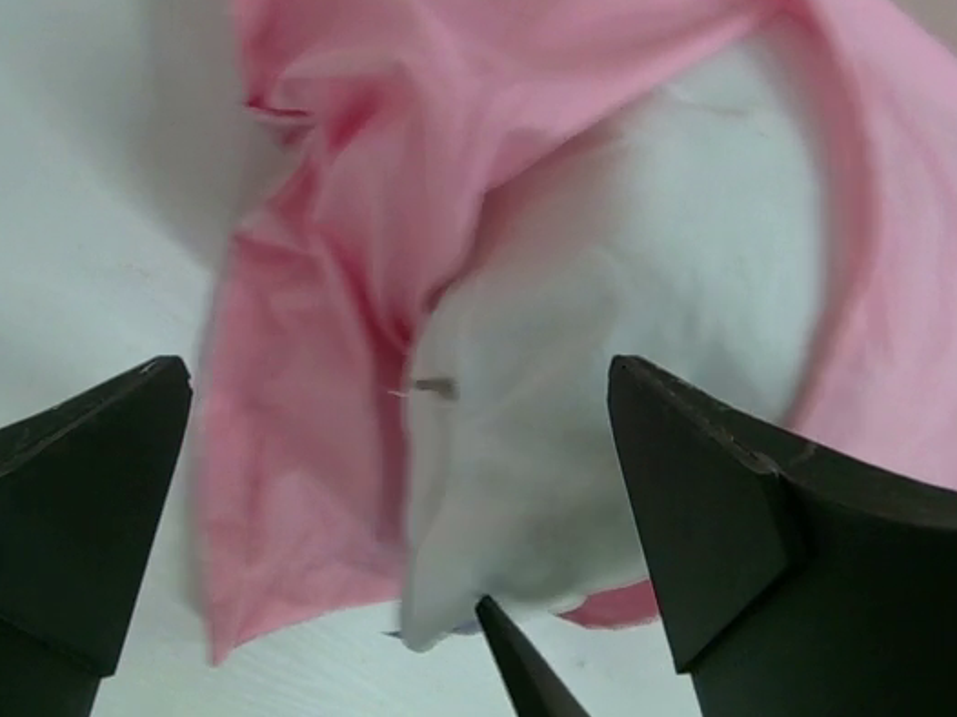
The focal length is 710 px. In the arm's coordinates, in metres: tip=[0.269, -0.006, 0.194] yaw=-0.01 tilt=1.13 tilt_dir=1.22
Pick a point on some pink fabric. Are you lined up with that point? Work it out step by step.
Pink fabric: pixel (450, 4)
Spot straight below the gripper: (154, 373)
Gap right in the picture: about 0.078 m
Gap up in the picture: about 0.142 m
Picture right, in the arm's axes = (cos(yaw), sin(yaw)) = (cos(-0.01), sin(-0.01)) = (1.000, -0.010)
Picture up, in the arm's axes = (-sin(yaw), cos(yaw)) = (0.010, 1.000)
Move = gap right * picture right + gap up * picture up = 0.078 * (1.000, -0.010) + 0.142 * (0.010, 1.000) = (0.079, 0.141) m
New position = tip + move = (0.269, -0.006) + (0.079, 0.141) = (0.348, 0.135) m
Distance to move = sqrt(0.079^2 + 0.141^2) = 0.162 m
Lined up (within 0.02 m)? 0.162 >= 0.02, so no
